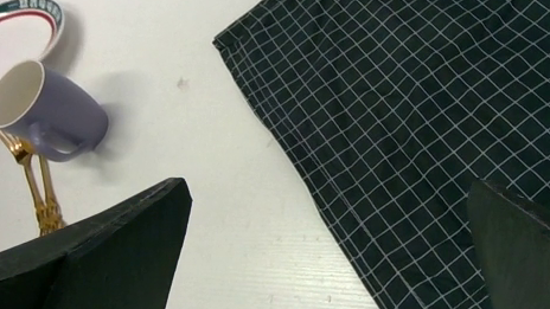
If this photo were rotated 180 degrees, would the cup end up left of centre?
no

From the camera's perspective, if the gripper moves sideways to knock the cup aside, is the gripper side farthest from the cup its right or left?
right

